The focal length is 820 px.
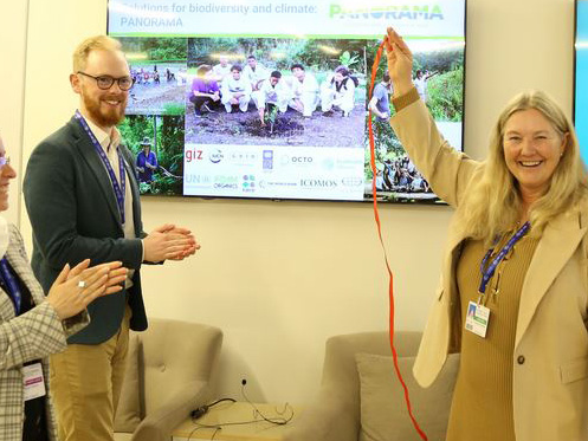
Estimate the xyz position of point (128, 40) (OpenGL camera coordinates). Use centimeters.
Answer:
(-80, 88, -406)

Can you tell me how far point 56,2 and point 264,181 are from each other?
1.42 metres

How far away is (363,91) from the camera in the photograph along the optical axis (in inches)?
151

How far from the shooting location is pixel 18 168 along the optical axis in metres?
4.25

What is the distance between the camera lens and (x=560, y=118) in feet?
7.31

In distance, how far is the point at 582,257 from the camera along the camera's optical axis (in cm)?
217

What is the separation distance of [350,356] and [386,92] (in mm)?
1230

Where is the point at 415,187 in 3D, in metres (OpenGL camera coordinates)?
(0.58, 0.16, -3.83)

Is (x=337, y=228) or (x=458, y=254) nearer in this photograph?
(x=458, y=254)

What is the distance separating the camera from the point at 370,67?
12.5 ft

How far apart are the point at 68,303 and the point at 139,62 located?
202 cm

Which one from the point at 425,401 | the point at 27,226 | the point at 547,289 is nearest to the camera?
the point at 547,289

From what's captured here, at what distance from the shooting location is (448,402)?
3.53 meters

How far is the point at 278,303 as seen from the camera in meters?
4.06

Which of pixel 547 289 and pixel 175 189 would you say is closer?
pixel 547 289

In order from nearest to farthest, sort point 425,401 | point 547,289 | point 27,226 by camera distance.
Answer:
point 547,289, point 425,401, point 27,226

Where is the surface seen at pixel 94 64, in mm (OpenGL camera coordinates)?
(-703, 560, -2980)

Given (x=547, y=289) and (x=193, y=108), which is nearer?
(x=547, y=289)

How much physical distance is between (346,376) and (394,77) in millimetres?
1640

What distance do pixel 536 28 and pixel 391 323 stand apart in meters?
1.54

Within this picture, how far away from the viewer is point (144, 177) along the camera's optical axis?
4123 mm

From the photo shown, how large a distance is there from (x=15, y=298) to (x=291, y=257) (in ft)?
6.04

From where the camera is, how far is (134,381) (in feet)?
13.0
